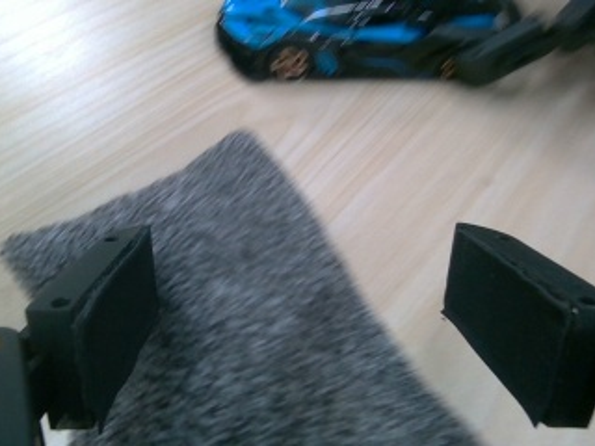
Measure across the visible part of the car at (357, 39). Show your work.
Physical size ≈ 13.0 cm
Edge pixels: (218, 39), (482, 39)
Size in the image = 482 - 218 = 264 px
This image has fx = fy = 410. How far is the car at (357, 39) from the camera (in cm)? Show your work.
Depth = focal length × physical size / size in the image = 410 × 13.0 / 264 = 20.2 cm
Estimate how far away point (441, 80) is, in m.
0.214
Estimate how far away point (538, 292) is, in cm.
7.0
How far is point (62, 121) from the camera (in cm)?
17.5
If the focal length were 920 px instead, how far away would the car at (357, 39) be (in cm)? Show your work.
Depth = focal length × physical size / size in the image = 920 × 13.0 / 264 = 45.3 cm
